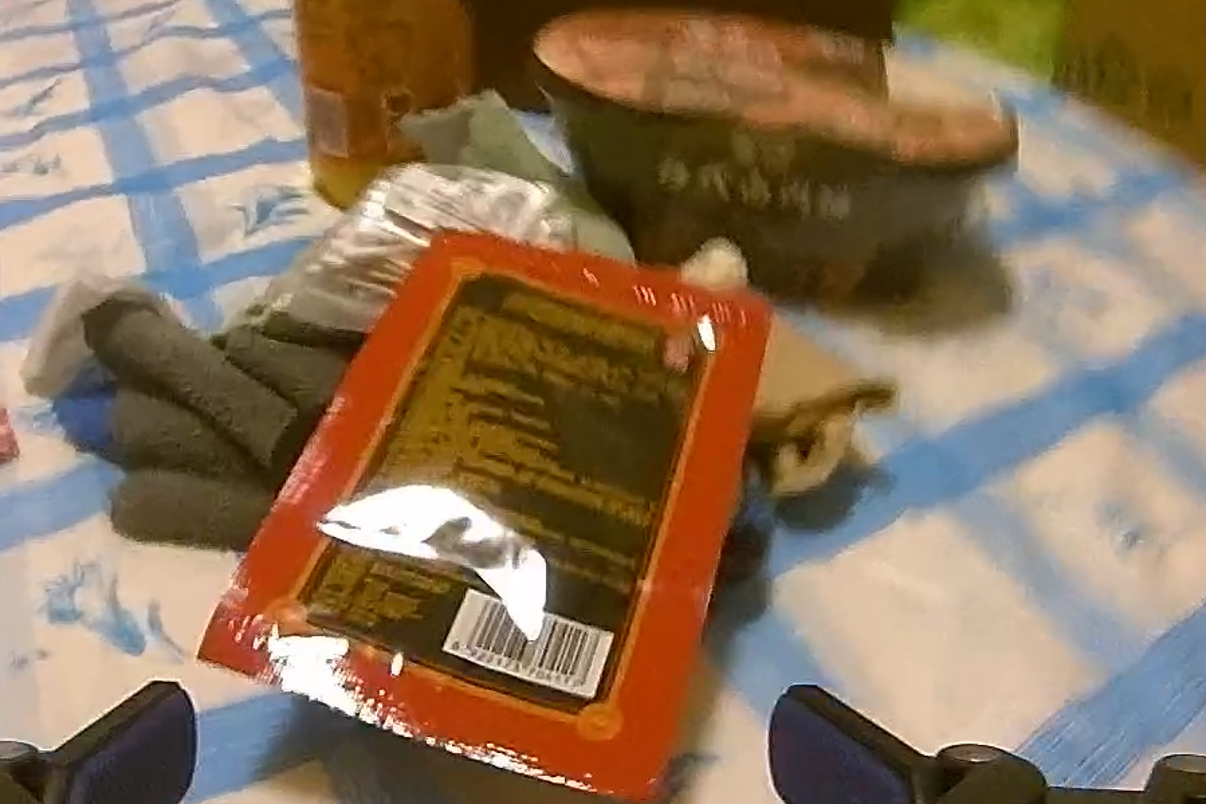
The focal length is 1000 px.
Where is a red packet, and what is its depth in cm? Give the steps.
Location: (506, 495)
Endpoints: (307, 446), (721, 557)
Size in pixels = sqrt((721 - 307)^2 + (557 - 446)^2) = 429 px
True size ≈ 10.9 cm
Distance from the camera = focal length * true size / size in pixels = 1000 * 10.9 / 429 = 25.4 cm
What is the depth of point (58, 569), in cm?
29.9
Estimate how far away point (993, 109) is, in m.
0.374
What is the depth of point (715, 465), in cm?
25.9
